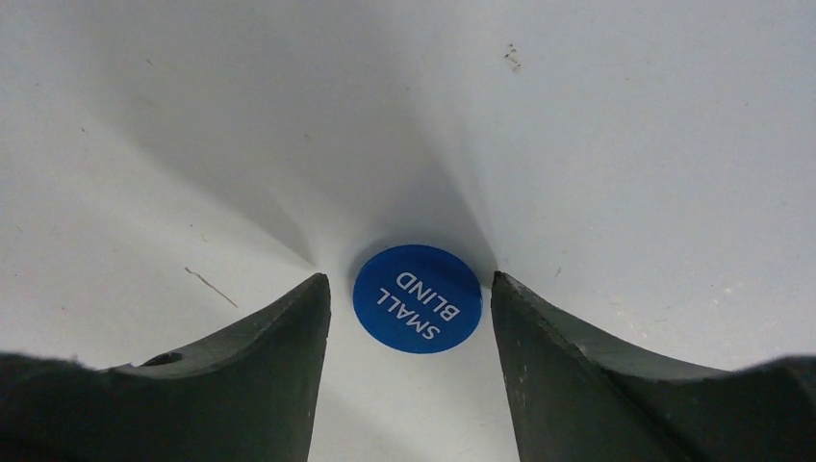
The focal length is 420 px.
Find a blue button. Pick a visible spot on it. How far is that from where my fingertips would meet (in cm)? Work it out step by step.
Where the fingertips would meet: at (409, 280), depth ≈ 14.9 cm
Blue button: at (418, 289), depth ≈ 14.9 cm
Ahead = object depth - fingertip depth = 14.9 - 14.9 = 0.0 cm
Right of the fingertips ≈ 0.3 cm
Down from the fingertips ≈ 0.3 cm
Distance = sqrt(ahead^2 + right^2 + down^2) = sqrt(0.0^2 + 0.3^2 + 0.3^2) = 0.4 cm
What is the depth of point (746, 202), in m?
0.13
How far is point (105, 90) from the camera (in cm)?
13.0
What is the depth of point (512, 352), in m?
0.12
